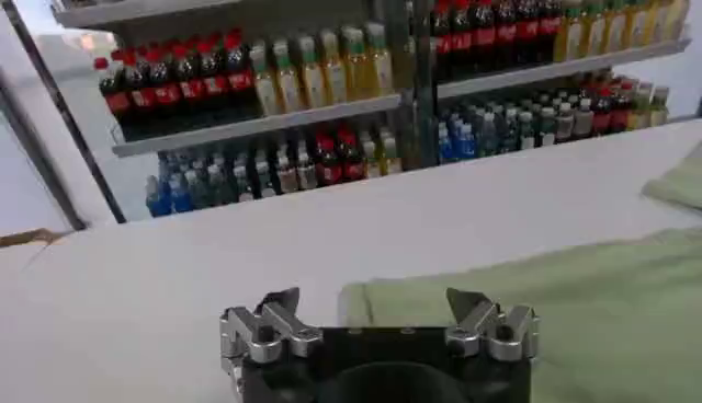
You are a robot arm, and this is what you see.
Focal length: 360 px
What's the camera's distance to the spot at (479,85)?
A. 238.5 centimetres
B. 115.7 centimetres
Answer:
B
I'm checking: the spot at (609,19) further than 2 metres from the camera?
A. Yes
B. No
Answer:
B
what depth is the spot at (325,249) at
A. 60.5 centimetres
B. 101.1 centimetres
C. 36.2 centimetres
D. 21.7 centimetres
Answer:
C
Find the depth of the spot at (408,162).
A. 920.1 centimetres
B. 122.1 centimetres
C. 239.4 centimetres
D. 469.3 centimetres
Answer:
B
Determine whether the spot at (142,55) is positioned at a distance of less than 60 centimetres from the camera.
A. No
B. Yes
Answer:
A
